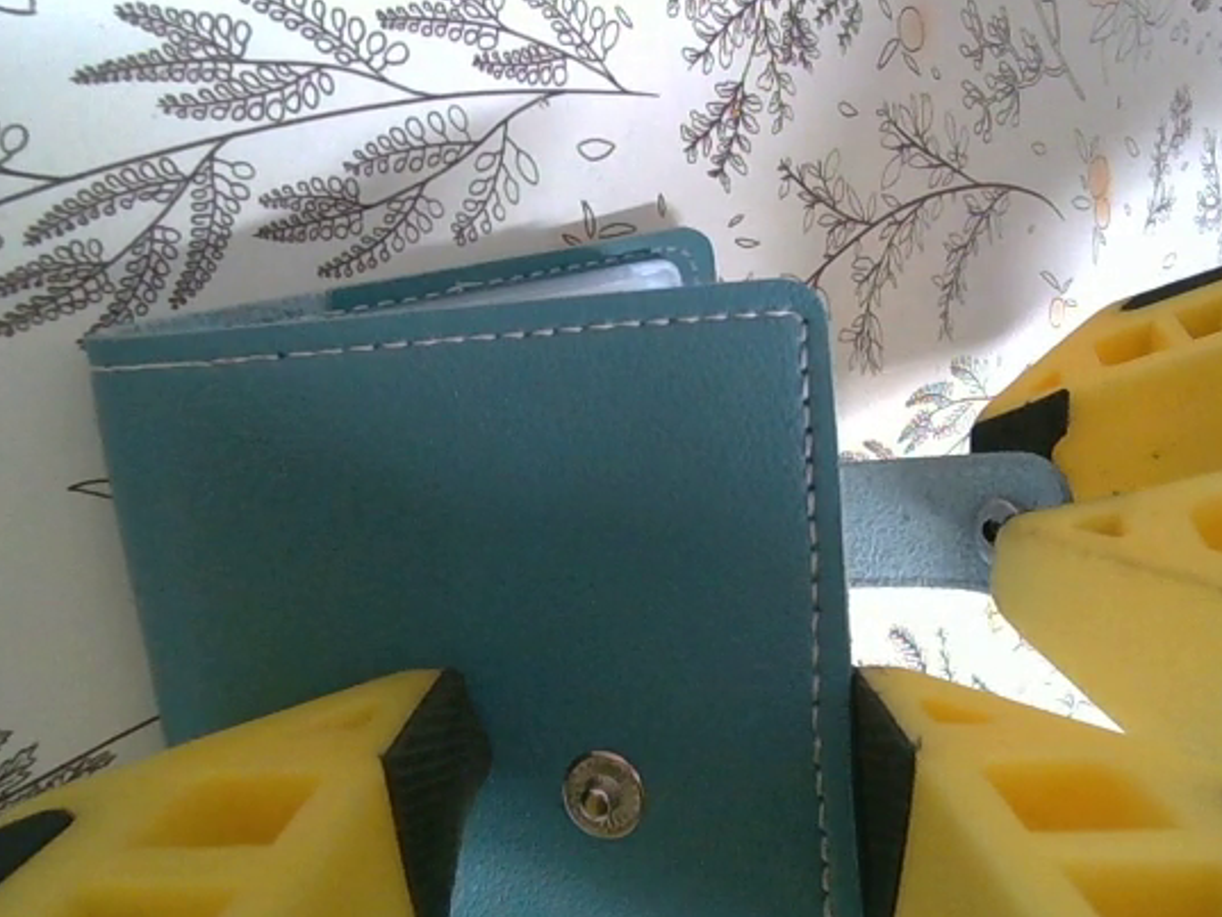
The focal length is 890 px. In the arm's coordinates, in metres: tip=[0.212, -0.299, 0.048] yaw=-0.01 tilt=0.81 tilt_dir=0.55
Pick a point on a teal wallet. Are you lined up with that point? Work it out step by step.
Teal wallet: pixel (540, 474)
Spot straight below the gripper: (648, 708)
Gap right in the picture ≈ -0.014 m
Gap up in the picture ≈ 0.027 m
Picture right, in the arm's axes = (cos(yaw), sin(yaw)) = (cos(-0.01), sin(-0.01)) = (1.000, -0.010)
Picture up, in the arm's axes = (-sin(yaw), cos(yaw)) = (0.010, 1.000)
Move = gap right × picture right + gap up × picture up = -0.014 × (1.000, -0.010) + 0.027 × (0.010, 1.000) = (-0.014, 0.027) m
Goal = tip + move = (0.212, -0.299) + (-0.014, 0.027) = (0.198, -0.272) m
Length of the move = √((-0.014)² + 0.027²) = 0.030 m
Lined up (within 0.02 m)? 0.030 ≥ 0.02, so no
